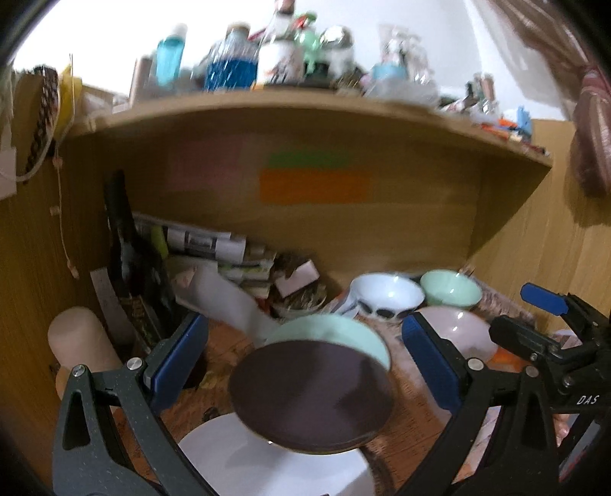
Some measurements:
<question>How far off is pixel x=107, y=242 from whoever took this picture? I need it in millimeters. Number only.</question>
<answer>251</answer>
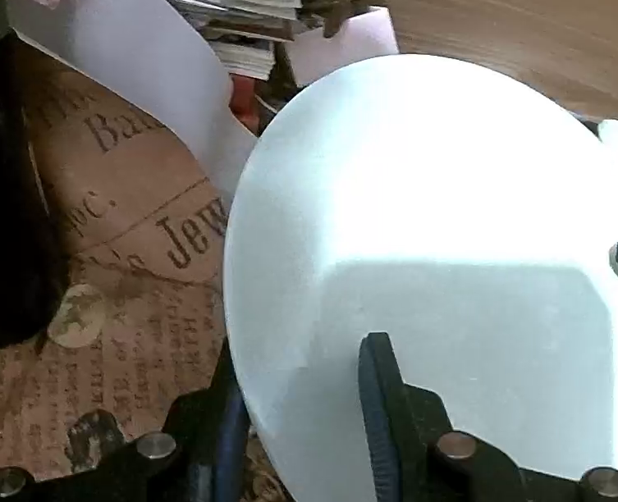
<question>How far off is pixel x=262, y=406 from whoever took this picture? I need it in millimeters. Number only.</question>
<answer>100</answer>
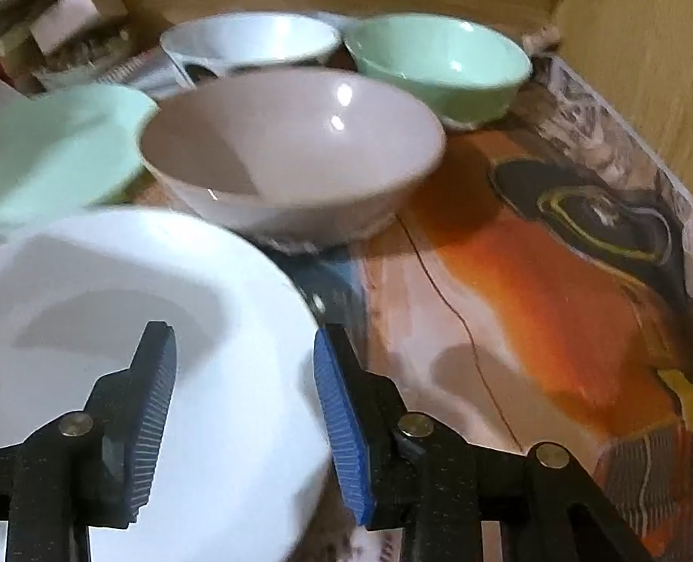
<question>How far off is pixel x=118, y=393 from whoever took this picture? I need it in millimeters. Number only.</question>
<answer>80</answer>
